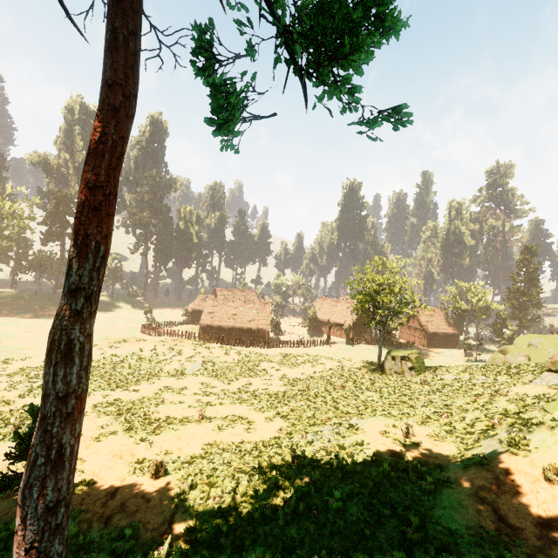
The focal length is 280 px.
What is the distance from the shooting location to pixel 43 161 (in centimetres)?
7262

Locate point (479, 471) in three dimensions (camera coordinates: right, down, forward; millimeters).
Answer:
(6651, 6390, 9273)

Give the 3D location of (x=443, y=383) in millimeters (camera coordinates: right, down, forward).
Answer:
(12941, 8204, 21969)

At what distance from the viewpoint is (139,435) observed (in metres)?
15.2

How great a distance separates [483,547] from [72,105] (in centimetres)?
10996

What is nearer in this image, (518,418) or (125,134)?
(125,134)

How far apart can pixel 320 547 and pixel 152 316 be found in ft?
206

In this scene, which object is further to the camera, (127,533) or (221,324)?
(221,324)

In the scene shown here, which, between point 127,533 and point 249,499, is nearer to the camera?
point 127,533

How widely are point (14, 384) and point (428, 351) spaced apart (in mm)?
57976

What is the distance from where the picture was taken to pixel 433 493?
878 centimetres

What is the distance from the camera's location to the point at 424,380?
22000 millimetres

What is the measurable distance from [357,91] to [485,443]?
13362mm

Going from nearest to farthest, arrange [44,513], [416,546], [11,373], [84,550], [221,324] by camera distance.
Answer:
[44,513] → [416,546] → [84,550] → [11,373] → [221,324]

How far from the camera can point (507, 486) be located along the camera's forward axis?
8367mm

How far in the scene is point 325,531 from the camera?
7727 mm

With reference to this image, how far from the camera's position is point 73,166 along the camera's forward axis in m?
76.6

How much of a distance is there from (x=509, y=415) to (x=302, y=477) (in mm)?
9183

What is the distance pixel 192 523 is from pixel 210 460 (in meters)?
4.08

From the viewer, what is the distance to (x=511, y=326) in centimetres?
5531

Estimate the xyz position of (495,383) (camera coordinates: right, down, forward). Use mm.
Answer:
(15592, 7498, 20078)

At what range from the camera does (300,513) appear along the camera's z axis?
847 centimetres

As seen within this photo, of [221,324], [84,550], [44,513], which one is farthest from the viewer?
[221,324]
